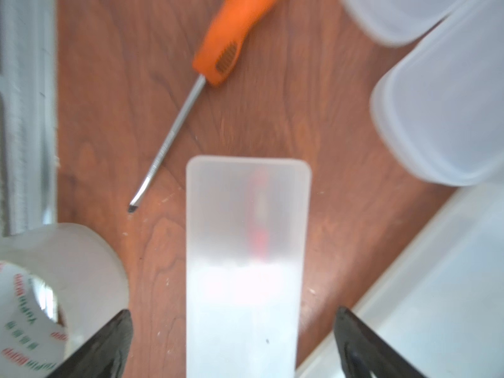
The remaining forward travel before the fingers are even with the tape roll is 3 cm.
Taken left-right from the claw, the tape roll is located 16 cm to the left.
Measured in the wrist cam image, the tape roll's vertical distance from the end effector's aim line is 7 cm down.
